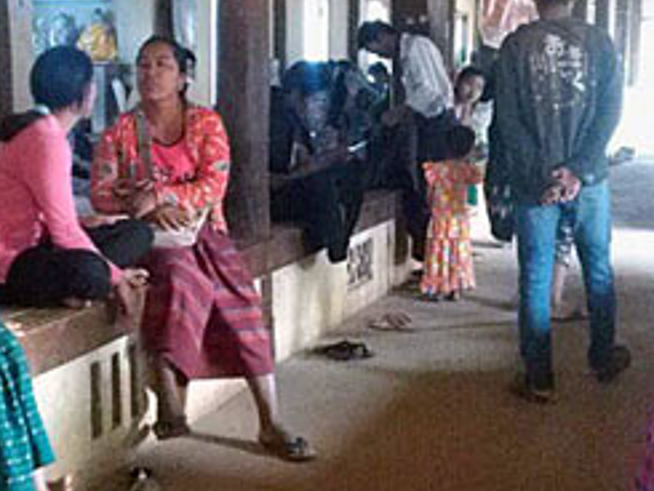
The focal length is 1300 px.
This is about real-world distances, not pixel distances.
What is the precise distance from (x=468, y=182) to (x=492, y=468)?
343cm

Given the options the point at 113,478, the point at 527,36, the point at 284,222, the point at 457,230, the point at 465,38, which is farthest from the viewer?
the point at 465,38

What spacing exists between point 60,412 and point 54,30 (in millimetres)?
8045

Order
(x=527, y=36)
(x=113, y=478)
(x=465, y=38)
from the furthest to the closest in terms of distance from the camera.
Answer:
(x=465, y=38) > (x=527, y=36) > (x=113, y=478)

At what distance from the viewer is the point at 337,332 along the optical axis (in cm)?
624

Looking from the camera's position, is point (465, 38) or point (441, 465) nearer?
point (441, 465)

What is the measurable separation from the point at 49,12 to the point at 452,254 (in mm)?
5694

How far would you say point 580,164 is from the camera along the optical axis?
5005 millimetres

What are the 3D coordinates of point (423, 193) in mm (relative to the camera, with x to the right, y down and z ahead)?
(548, -295, 7459)

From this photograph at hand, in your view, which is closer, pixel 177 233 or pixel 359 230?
pixel 177 233

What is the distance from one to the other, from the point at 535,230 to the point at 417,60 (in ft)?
9.36

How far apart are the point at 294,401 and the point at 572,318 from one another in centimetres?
201

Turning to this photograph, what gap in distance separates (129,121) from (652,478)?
2314 mm

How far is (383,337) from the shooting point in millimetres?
6094

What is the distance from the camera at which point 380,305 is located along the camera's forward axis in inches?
275

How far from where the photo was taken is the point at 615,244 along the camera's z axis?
9180 millimetres

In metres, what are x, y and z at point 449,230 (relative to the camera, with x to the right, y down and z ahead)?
(0.67, -0.08, 7.16)

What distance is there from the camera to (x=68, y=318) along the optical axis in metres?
3.74

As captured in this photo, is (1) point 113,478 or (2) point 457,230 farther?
(2) point 457,230

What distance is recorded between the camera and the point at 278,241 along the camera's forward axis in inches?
213

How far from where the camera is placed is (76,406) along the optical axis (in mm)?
3865

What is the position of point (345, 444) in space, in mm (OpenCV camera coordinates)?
(62, 662, 4326)

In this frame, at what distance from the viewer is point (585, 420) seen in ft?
15.1
